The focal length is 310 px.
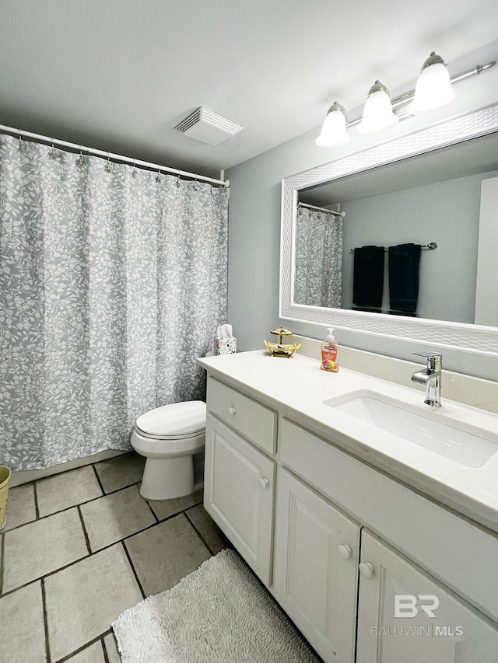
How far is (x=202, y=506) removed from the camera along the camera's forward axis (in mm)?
1819

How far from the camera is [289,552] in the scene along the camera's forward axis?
1.08 m

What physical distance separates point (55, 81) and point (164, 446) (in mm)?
1820

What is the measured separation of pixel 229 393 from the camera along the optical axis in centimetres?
138

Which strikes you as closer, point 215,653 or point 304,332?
point 215,653

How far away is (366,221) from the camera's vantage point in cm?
147

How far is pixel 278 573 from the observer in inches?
44.6

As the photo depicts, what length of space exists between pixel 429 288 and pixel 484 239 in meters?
0.24

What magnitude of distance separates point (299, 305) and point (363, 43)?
3.69ft

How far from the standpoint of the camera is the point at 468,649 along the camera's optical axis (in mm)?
631

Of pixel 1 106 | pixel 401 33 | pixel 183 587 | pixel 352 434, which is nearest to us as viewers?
pixel 352 434

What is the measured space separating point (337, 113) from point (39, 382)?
2.09 meters

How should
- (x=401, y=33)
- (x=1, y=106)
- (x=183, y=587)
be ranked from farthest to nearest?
(x=1, y=106) → (x=183, y=587) → (x=401, y=33)

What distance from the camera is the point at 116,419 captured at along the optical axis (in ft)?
6.98

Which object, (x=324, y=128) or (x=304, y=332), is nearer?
(x=324, y=128)

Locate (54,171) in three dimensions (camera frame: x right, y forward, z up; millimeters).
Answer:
(-1105, 1784, 912)

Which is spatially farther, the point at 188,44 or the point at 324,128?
the point at 324,128

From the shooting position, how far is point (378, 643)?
2.62 ft

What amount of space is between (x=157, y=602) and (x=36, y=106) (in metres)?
2.36

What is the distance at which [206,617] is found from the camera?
1.19m

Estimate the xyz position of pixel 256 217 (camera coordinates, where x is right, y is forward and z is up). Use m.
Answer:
(0.05, 2.11, 0.77)

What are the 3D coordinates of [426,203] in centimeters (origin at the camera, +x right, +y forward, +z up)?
(71, 125, 51)

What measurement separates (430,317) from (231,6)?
1.28 metres
